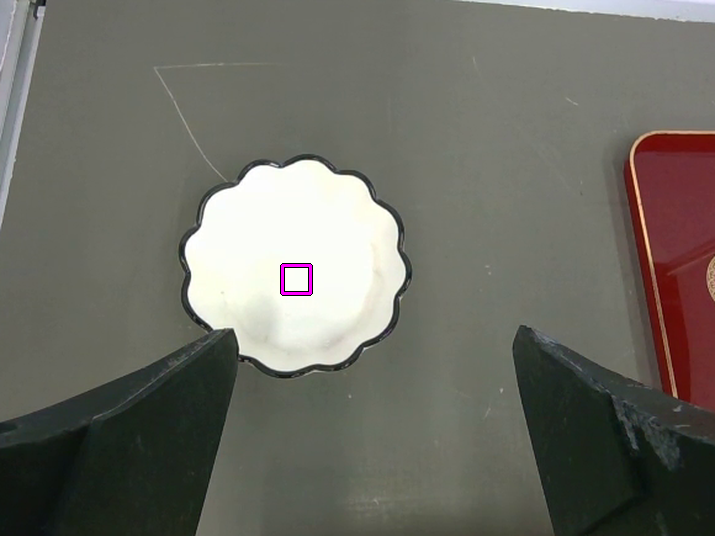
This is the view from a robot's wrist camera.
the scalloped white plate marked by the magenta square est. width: 0.135 metres
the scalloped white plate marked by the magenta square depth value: 0.323 metres
